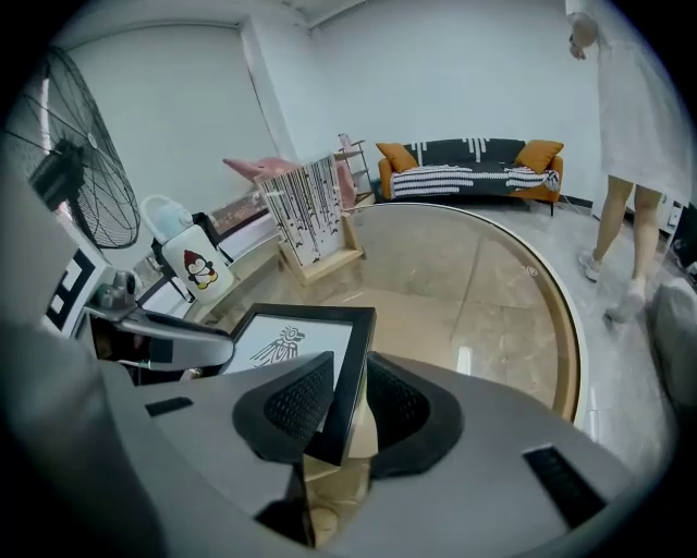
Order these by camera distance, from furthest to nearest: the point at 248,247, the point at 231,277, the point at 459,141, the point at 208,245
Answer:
the point at 459,141
the point at 248,247
the point at 231,277
the point at 208,245

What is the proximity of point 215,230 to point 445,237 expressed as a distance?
1.484 metres

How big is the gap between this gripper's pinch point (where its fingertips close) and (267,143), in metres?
1.864

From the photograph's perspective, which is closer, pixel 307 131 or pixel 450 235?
pixel 450 235

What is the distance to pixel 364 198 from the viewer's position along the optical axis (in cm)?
172.7

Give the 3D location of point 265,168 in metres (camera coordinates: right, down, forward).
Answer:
(-0.641, -0.824, 1.035)

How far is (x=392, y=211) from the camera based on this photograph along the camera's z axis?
1.251ft

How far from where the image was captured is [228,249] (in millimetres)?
1008

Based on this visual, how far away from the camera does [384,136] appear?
5.334 ft

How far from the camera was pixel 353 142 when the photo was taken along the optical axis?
180.4 centimetres

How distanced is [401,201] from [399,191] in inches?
4.89

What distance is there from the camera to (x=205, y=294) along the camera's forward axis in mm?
229

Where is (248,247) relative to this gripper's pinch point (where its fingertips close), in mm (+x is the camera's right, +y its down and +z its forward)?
(-734, -266, 984)

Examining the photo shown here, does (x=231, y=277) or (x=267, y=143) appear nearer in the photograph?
(x=231, y=277)

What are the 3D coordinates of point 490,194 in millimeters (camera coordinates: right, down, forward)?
(1191, -697, 1050)

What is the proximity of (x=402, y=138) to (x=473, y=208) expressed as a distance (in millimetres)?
1182

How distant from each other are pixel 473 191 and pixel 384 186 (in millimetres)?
811

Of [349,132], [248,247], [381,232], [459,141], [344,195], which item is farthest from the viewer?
[349,132]

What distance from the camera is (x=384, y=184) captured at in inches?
58.04

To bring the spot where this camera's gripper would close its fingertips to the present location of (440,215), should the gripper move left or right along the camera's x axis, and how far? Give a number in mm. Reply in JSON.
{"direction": "right", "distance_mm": 197}

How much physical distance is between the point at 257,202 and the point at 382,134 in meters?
1.660

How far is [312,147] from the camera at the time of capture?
1.388 metres

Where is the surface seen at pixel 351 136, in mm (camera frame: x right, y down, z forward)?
(20, -1832, 1767)

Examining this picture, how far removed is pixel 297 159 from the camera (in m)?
1.291

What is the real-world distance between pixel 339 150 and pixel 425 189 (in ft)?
3.896
